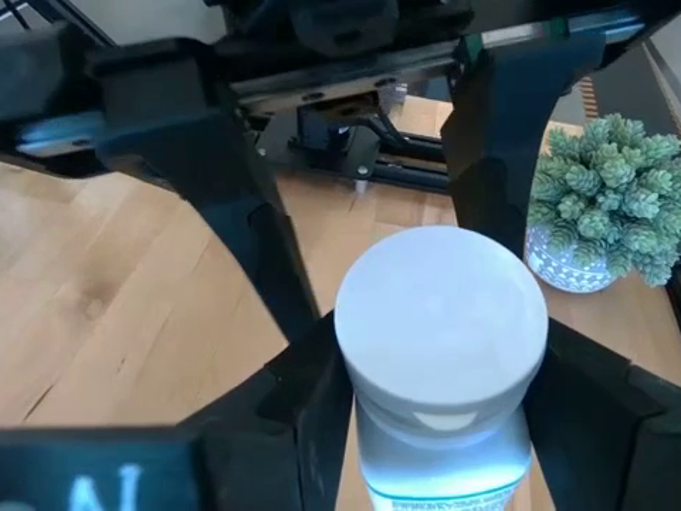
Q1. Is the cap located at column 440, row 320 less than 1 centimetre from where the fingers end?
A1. No.

